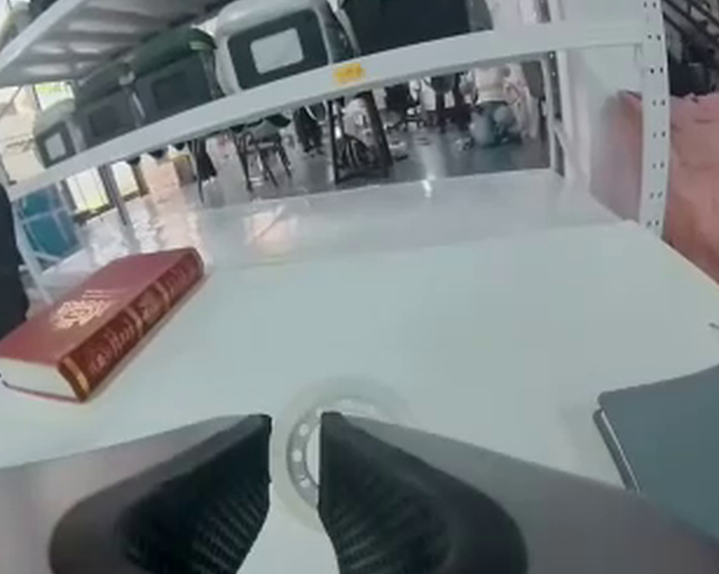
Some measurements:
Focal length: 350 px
**Question:** Quick one: depth of point 111,383?
**Answer:** Roughly 30.7 cm

**Question:** Checking: how far is point 586,319 from my camera right now?
**Answer:** Roughly 29.2 cm

**Question:** So how far away from us is point 153,78 in this picture?
**Answer:** Roughly 79.2 cm

